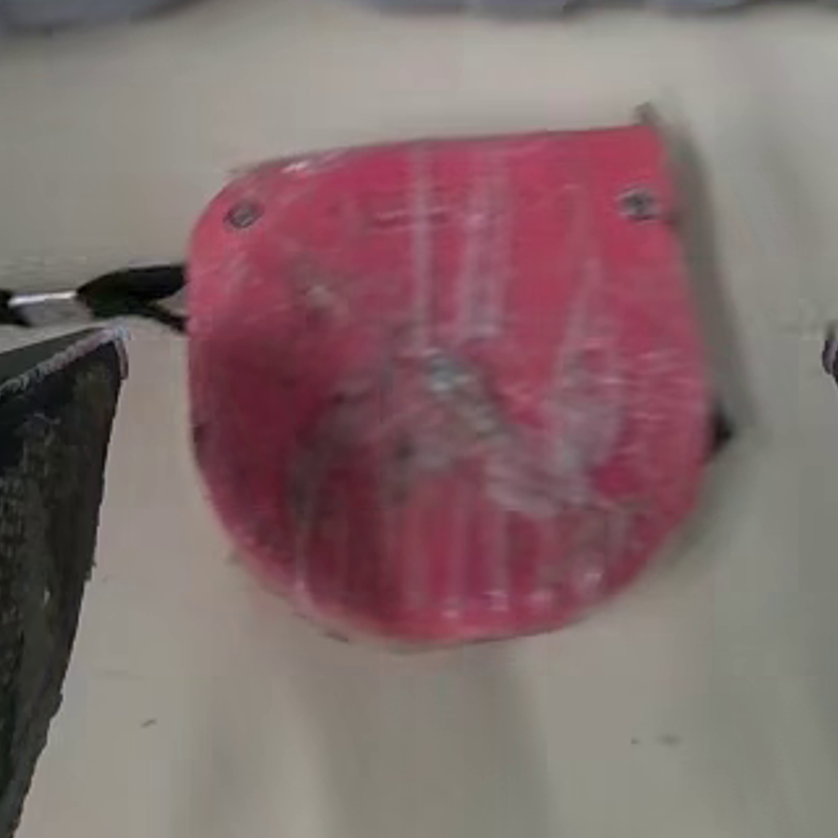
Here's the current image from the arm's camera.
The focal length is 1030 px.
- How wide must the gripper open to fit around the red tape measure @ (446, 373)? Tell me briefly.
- About 6.1 cm.
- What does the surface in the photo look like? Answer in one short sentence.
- It is a plain, pale grey or off-white surface.
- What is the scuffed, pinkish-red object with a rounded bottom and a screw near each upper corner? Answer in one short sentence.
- It looks like a tape measure.
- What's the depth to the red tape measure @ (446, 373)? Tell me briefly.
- About 11.8 cm.
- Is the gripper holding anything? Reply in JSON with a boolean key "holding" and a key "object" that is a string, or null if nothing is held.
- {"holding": false, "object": null}
